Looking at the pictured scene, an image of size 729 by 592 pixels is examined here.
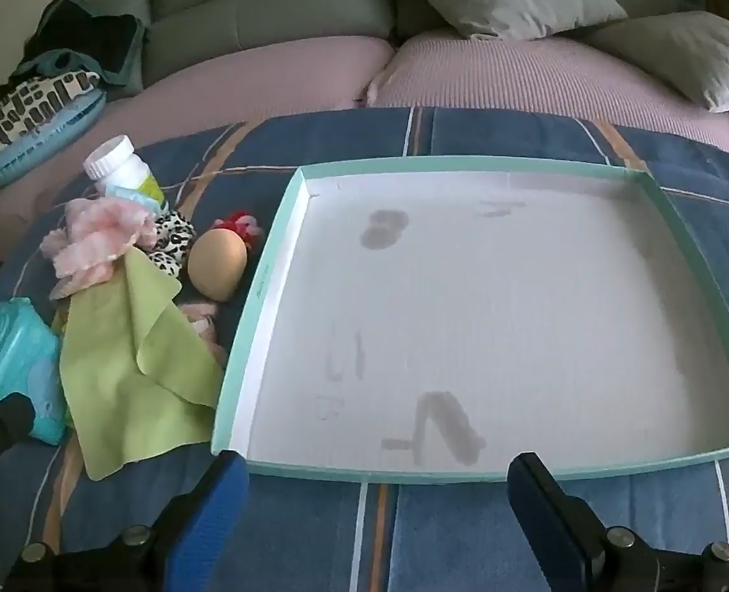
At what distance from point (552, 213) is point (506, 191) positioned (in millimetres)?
42

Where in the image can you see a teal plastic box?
(15, 371)

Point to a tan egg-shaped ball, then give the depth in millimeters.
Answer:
[217,265], 263 millimeters

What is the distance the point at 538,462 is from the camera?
0.297 feet

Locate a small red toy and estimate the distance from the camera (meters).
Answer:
[239,223], 0.292 meters

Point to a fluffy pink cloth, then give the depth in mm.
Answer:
[98, 242], 239 mm

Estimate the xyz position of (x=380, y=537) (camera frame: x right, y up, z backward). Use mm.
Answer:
(7, -108, -154)

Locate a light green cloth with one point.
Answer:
(137, 358)

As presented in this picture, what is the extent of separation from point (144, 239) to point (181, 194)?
0.14m

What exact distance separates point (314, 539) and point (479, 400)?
4.26 inches

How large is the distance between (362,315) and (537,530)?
17.5cm

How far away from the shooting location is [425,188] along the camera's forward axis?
30.7 centimetres

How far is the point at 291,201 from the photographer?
294mm

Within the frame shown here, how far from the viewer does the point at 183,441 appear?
0.20 metres

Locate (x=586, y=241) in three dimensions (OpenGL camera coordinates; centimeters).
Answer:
(16.0, 4.4, -25.4)

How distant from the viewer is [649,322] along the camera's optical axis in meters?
0.20

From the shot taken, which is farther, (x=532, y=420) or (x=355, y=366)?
(x=355, y=366)

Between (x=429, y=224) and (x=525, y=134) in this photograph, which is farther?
(x=525, y=134)

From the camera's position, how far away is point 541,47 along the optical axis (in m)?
0.58

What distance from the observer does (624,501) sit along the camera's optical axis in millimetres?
143

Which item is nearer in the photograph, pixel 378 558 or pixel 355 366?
pixel 378 558

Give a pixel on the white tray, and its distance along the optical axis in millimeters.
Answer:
(496, 313), 226 millimeters

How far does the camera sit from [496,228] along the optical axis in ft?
0.90
